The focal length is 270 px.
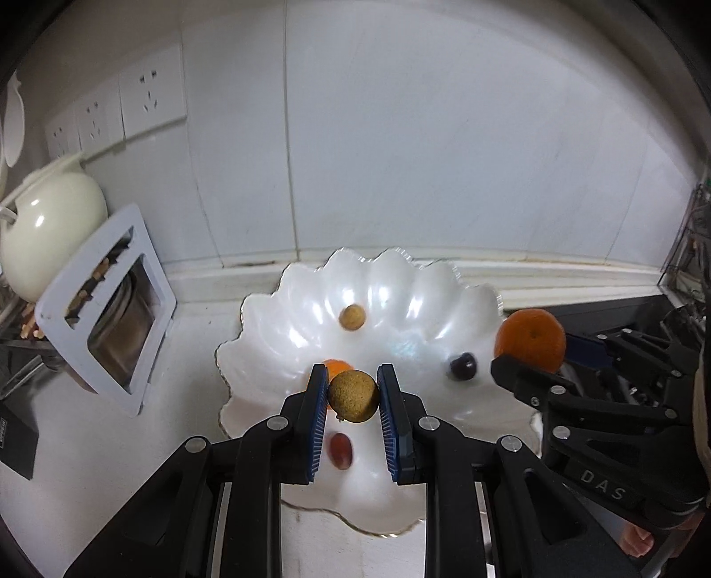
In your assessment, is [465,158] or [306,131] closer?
[306,131]

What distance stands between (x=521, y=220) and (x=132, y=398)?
1.728ft

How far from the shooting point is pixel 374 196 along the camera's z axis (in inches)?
11.40

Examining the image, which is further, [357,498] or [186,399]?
[186,399]

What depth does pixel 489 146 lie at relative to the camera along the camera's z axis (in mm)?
247

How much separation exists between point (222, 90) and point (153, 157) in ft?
0.362

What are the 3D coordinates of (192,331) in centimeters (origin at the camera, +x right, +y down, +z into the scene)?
(-20.6, 4.0, 30.8)

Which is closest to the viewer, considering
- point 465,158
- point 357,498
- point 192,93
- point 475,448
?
point 475,448

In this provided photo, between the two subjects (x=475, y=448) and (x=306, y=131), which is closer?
(x=475, y=448)

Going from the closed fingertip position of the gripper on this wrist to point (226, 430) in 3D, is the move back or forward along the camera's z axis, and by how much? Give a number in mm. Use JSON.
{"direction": "forward", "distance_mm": 24}

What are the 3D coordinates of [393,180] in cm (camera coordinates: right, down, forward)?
(4.5, -13.2, 27.8)

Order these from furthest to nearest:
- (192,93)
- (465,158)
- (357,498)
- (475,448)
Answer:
(465,158)
(192,93)
(357,498)
(475,448)

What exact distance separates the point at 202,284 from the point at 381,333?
242 millimetres

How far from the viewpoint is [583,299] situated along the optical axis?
0.369 metres

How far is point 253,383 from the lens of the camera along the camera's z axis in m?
0.214

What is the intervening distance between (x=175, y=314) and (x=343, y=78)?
359 mm

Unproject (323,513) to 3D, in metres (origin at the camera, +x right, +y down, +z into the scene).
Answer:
(-0.023, 0.172, 0.171)

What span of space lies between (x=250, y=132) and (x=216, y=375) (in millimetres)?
259

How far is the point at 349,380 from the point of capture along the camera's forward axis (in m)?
0.105

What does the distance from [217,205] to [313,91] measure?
165 mm

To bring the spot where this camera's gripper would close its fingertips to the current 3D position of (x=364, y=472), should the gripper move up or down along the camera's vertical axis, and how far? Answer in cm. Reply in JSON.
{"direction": "down", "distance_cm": 10.4}

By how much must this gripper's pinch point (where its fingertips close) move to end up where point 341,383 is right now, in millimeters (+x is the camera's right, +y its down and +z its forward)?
(-4, -2, -26)

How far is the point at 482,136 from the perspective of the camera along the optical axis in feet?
0.788

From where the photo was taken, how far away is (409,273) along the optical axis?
31.6cm

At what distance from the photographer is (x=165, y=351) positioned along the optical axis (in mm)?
282

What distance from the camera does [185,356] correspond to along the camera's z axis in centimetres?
27.9

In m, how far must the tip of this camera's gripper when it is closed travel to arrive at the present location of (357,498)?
0.110
